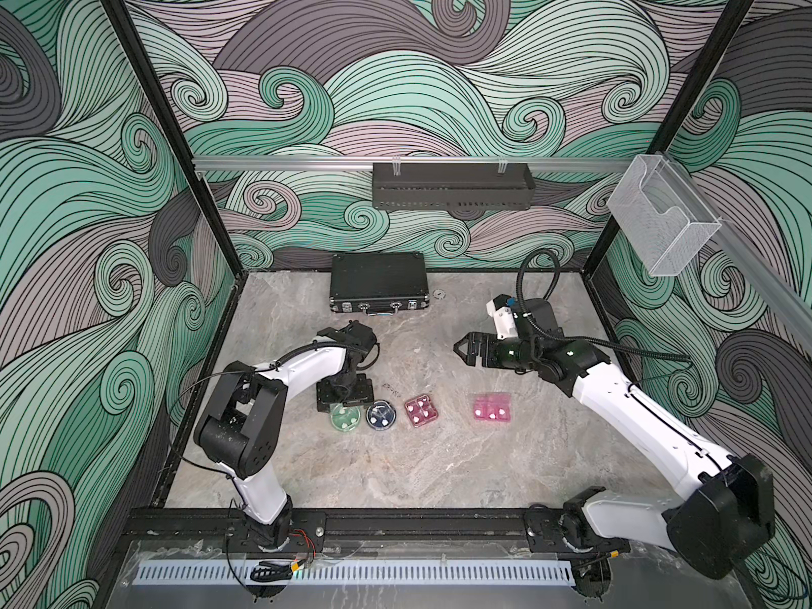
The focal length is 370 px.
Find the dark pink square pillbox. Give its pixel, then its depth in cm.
(420, 410), 90.8 cm
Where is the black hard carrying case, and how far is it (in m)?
(385, 284), 1.131 m
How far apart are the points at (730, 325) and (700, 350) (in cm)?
9.6
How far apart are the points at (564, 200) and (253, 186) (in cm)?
89.9
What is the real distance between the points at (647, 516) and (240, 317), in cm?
104.9
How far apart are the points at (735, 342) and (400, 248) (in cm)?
85.6
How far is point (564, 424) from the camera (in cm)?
90.2
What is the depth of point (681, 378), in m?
0.89
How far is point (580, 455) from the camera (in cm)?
85.5
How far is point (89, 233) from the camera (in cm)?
67.6
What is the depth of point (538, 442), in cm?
87.2
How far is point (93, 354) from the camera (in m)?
0.69
